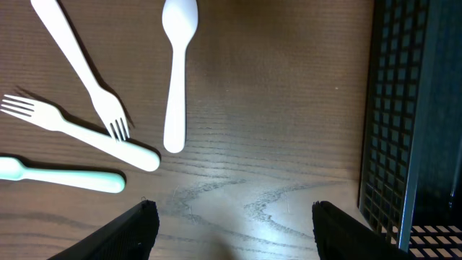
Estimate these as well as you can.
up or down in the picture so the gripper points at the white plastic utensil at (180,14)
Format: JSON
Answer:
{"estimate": "up"}
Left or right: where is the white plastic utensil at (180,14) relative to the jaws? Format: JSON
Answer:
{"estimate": "left"}
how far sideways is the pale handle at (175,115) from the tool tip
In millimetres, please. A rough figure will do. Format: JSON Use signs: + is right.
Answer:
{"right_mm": -57}
